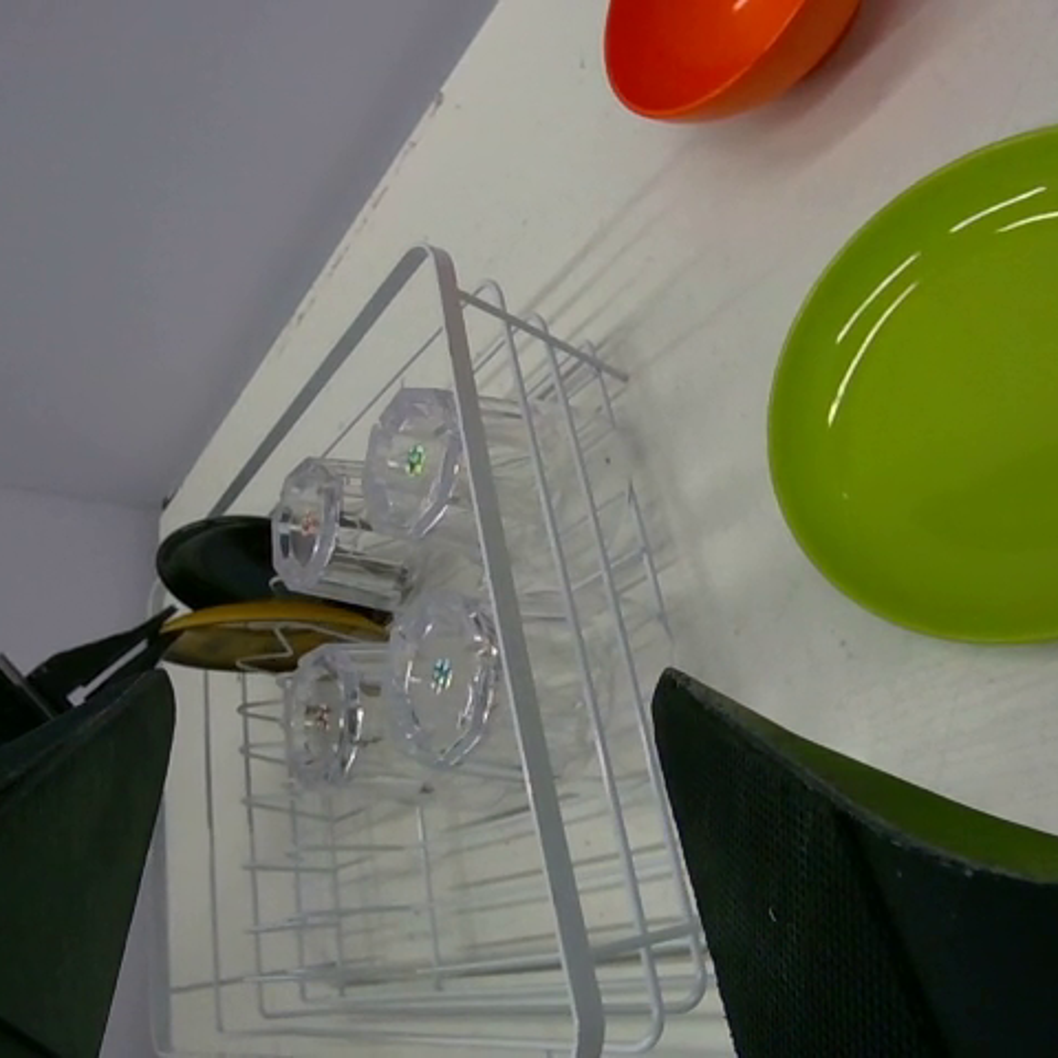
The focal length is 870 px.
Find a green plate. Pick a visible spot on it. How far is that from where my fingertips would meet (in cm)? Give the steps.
Where the fingertips would meet: pixel (408, 647), depth ~ 14.9 cm
Green plate: pixel (940, 375), depth ~ 27.4 cm
Ahead = object depth - fingertip depth = 27.4 - 14.9 = 12.5 cm
Right of the fingertips ~ 16.9 cm
Down from the fingertips ~ -7.1 cm
Straight-line distance = sqrt(ahead**2 + right**2 + down**2) = sqrt(12.5**2 + 16.9**2 + (-7.1)**2) = 22.2 cm
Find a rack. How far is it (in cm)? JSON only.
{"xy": [523, 920], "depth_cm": 42.1}
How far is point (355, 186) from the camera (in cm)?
69.0
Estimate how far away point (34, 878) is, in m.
0.092
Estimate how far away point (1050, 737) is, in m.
0.243
